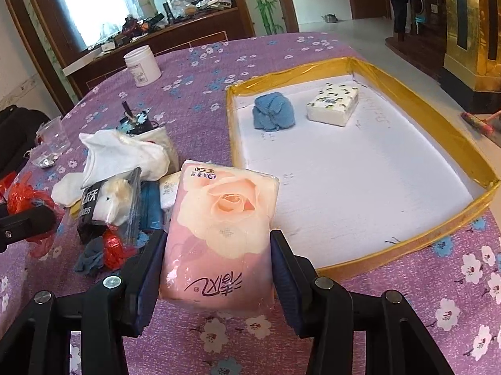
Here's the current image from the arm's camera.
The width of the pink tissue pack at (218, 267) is 4.7 centimetres.
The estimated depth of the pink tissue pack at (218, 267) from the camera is 10.1 centimetres.
